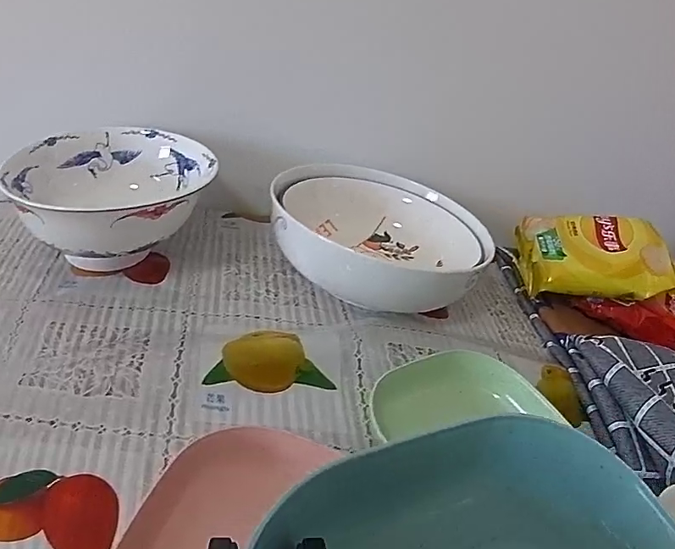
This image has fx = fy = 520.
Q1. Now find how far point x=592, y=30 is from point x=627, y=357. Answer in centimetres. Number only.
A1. 36.0

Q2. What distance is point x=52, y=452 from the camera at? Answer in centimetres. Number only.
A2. 24.5

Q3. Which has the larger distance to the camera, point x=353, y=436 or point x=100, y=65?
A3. point x=100, y=65

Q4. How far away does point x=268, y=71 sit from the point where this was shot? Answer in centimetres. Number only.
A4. 48.3

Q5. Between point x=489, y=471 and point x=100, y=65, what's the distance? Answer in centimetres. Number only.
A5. 47.9

